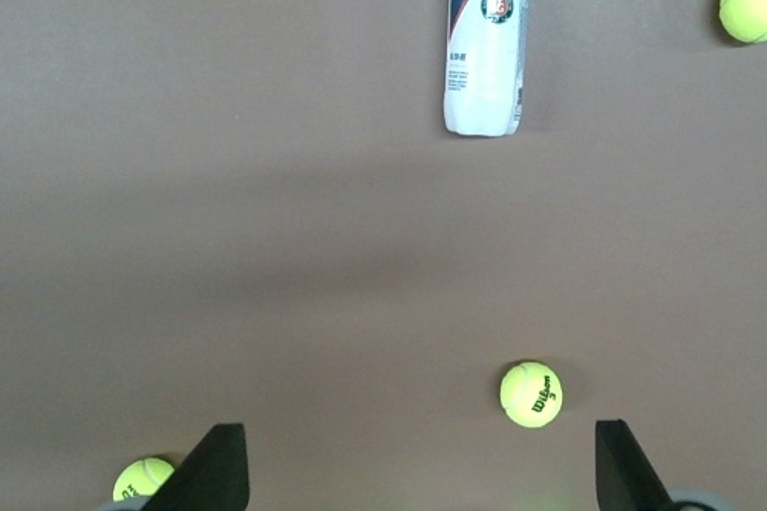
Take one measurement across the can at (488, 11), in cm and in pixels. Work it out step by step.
Physical span ≈ 7.1 cm
Edge pixels: (449, 9), (527, 14)
Apparent span = √((527 - 449)² + (14 - 9)²) = 78 px
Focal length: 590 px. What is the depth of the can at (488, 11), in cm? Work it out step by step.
Distance from the camera = focal length · physical span / apparent span = 590 · 7.1 / 78 = 53.7 cm
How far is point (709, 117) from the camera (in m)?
0.601
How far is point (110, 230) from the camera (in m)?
0.637
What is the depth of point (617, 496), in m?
0.129
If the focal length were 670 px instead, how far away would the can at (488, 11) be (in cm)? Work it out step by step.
Distance from the camera = focal length · physical span / apparent span = 670 · 7.1 / 78 = 61.0 cm
